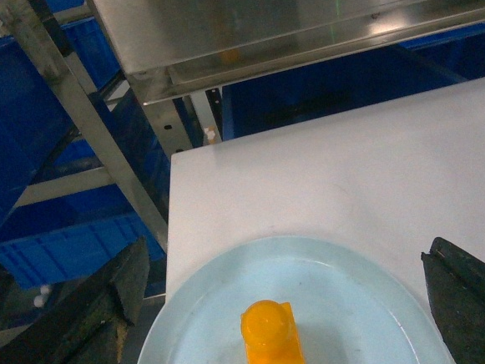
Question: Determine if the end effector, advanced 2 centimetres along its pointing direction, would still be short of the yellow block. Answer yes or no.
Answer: Yes.

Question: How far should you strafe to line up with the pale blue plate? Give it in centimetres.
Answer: right by 6.1

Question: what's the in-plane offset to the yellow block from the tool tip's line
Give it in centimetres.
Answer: left by 0.1 / down by 8.2

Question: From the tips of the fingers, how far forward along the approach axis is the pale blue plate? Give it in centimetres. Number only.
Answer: 6.5

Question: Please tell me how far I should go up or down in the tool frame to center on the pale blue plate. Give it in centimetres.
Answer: down by 12.1

